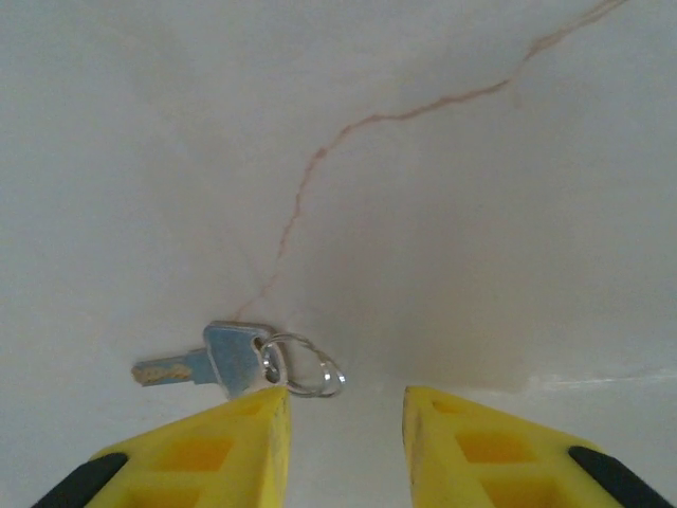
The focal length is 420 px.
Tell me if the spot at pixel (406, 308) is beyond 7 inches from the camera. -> No.
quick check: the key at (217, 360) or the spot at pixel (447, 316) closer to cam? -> The spot at pixel (447, 316).
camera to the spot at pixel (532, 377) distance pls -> 3.7 inches.
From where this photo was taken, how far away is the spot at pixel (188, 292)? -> 4.4 inches.
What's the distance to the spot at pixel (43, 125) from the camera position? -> 4.1 inches.
